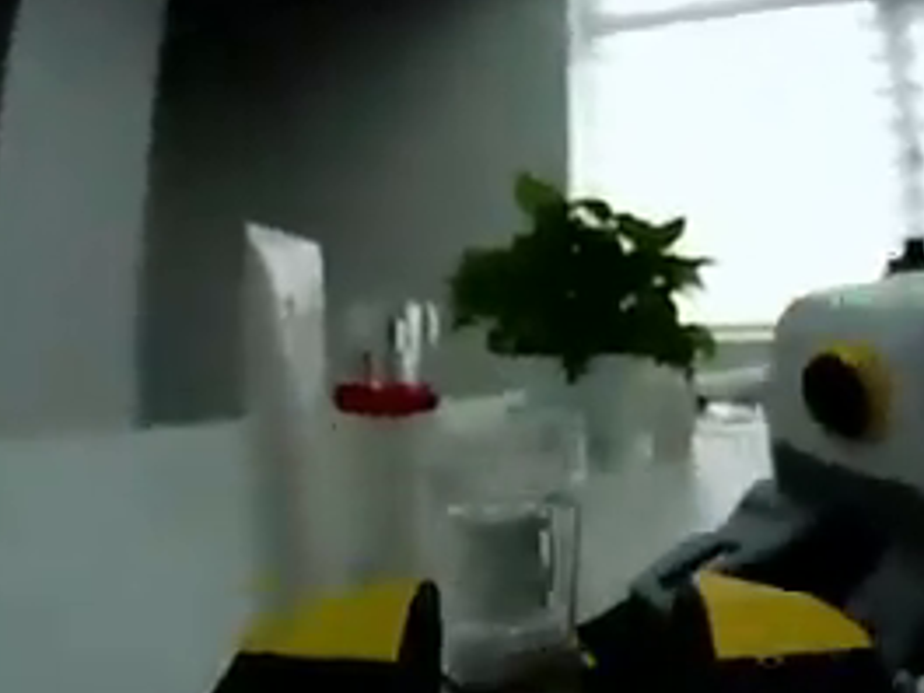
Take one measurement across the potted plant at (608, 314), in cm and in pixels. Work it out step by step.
True size ≈ 29.2 cm
Edges: (517, 235), (675, 373)
Size in the image = √((675 − 517)² + (373 − 235)²) = 210 px
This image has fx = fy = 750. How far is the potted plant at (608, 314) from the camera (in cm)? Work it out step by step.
Distance = focal length × true size / size in the image = 750 × 29.2 / 210 = 104.3 cm
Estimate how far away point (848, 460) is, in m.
0.182
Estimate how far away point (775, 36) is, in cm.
249.4
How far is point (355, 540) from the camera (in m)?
0.298
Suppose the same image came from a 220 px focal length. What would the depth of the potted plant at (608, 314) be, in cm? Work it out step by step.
Distance = focal length × true size / size in the image = 220 × 29.2 / 210 = 30.6 cm
